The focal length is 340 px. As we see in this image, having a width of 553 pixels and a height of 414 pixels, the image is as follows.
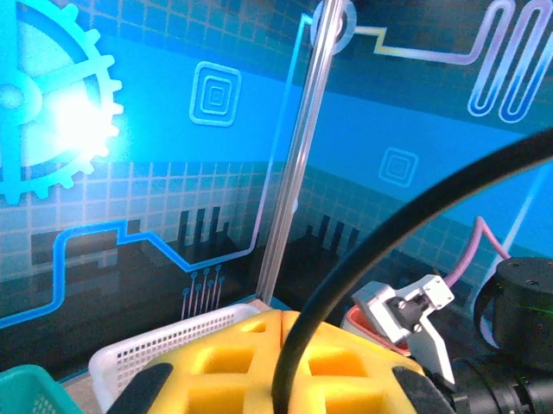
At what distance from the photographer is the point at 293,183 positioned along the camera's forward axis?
0.891m

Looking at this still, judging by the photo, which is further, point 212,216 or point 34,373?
point 212,216

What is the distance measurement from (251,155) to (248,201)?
11.9cm

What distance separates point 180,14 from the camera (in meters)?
0.540

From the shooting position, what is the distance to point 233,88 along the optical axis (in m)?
0.676

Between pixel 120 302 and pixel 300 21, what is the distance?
70.3cm

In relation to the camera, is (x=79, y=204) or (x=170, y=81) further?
(x=170, y=81)

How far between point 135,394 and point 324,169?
2.693 feet

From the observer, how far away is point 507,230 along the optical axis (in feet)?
2.032

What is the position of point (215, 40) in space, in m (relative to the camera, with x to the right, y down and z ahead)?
(-0.110, -0.301, 0.604)

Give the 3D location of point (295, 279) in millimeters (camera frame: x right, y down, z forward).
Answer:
(56, 207, 959)

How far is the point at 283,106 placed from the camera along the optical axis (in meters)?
0.802

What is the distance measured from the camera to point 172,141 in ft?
2.025

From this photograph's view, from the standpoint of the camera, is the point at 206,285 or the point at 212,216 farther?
the point at 206,285

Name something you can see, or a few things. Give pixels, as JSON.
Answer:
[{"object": "black cable", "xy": [287, 371]}]

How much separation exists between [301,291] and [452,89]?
62.1 cm

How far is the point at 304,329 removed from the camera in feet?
0.189

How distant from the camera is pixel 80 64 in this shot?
0.464 m
